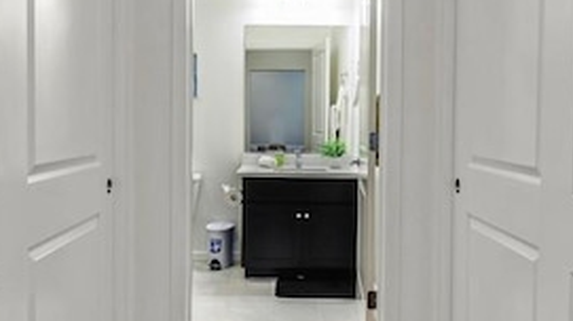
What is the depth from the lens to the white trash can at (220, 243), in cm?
461.3
